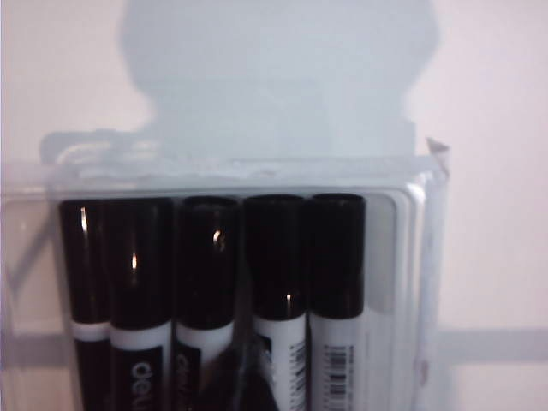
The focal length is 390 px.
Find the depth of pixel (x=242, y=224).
10.6 centimetres
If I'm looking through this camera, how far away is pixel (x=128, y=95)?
11.1 centimetres
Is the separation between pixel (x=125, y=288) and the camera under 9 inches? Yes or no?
yes
